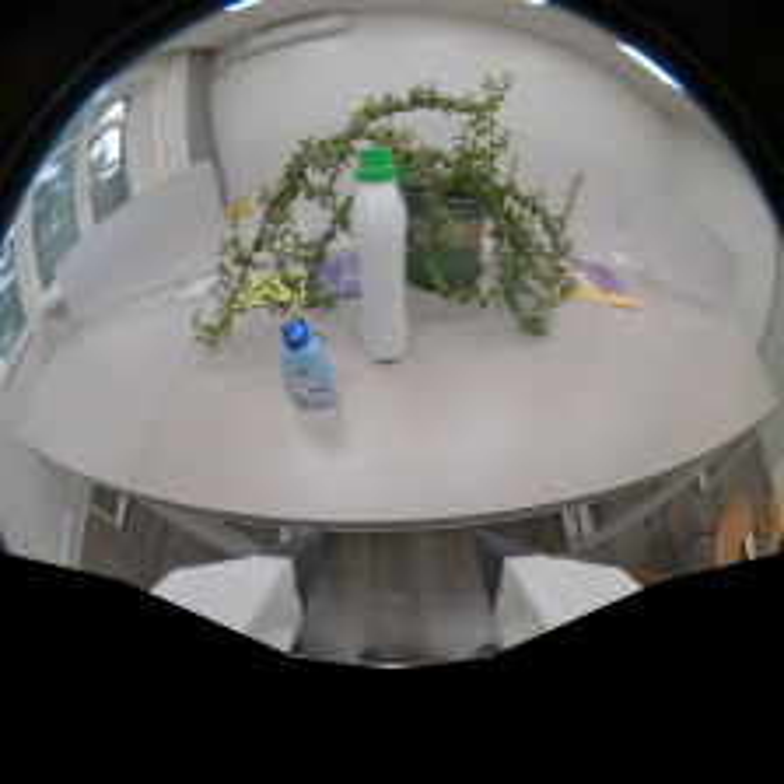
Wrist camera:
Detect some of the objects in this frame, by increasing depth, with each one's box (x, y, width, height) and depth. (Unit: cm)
1. white bottle: [350, 147, 60, 213]; 25.2 cm
2. blue soap bottle: [280, 322, 56, 88]; 30.0 cm
3. green potted plant: [192, 74, 392, 272]; 41.8 cm
4. purple book: [567, 259, 63, 39]; 57.4 cm
5. white paper sheet: [182, 276, 35, 22]; 59.8 cm

